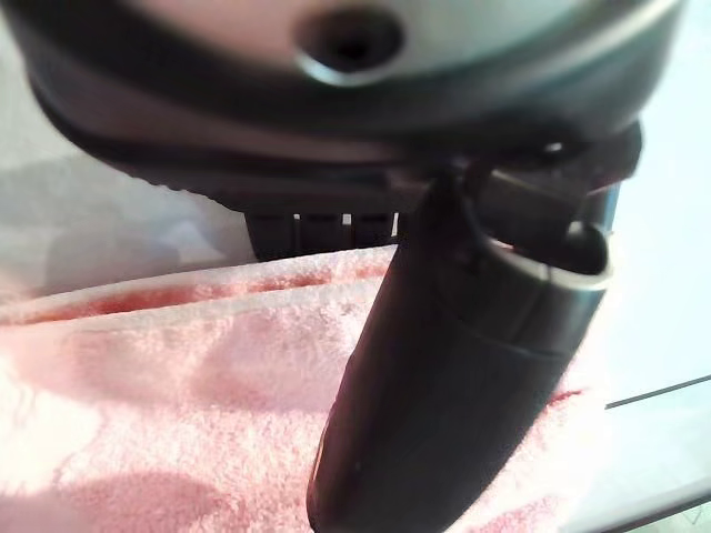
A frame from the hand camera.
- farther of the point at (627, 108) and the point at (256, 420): point at (256, 420)
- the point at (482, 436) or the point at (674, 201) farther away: point at (674, 201)
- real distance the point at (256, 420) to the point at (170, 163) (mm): 117
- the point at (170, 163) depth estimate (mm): 57
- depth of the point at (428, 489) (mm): 69
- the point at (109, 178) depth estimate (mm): 131
